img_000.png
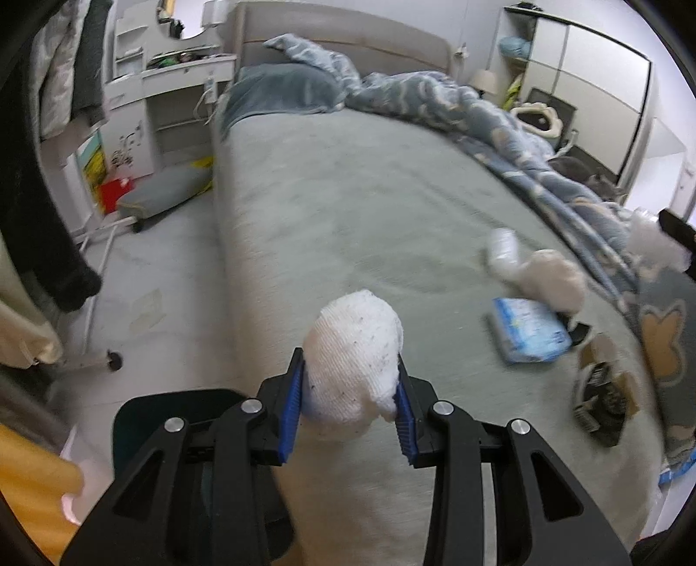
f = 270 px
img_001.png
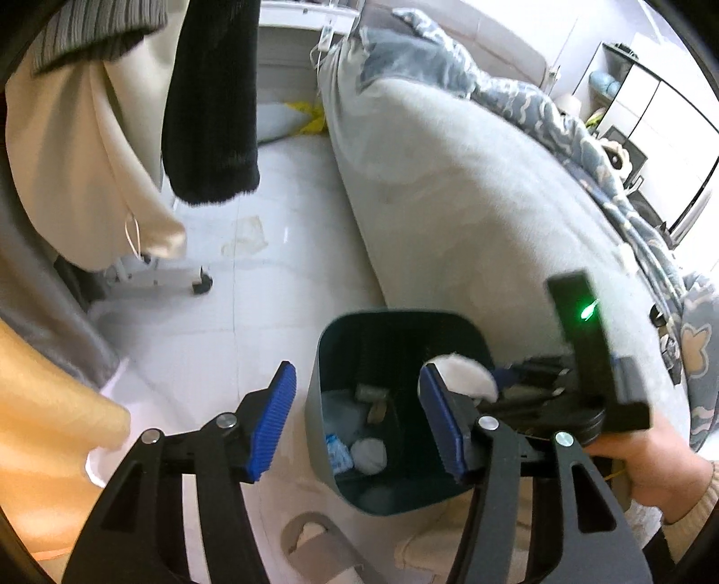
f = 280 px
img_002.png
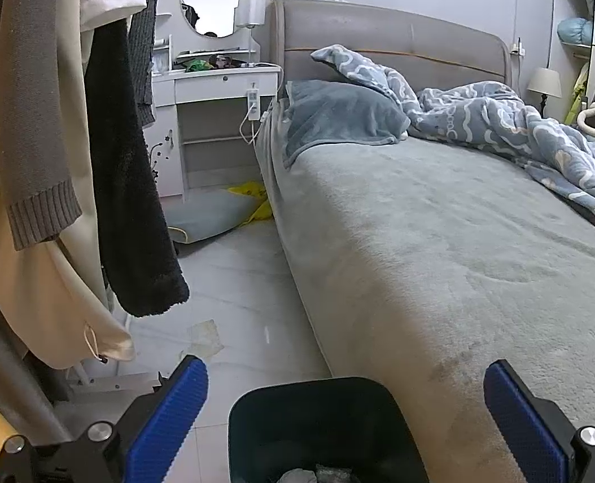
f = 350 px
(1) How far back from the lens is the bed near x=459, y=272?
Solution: around 0.404 meters
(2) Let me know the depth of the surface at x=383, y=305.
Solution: around 0.447 meters
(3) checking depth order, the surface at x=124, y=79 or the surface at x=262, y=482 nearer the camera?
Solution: the surface at x=124, y=79
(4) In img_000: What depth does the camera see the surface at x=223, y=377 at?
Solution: around 0.566 meters
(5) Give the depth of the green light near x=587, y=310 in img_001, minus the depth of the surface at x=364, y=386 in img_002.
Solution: -0.332 meters
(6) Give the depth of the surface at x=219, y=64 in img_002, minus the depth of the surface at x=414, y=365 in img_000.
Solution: 1.351 meters
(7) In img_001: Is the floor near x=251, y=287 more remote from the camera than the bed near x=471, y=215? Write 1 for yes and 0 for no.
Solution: 1
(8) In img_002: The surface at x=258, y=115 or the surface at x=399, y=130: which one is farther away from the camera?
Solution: the surface at x=258, y=115
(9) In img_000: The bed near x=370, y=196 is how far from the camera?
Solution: around 0.321 meters
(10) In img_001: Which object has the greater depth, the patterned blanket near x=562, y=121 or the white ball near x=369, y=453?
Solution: the patterned blanket
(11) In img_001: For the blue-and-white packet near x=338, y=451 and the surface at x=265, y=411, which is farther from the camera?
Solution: the blue-and-white packet near x=338, y=451
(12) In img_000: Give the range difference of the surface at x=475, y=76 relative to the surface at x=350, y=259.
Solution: around 1.277 meters
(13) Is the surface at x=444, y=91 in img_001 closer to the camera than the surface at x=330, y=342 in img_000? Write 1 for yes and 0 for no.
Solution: 0
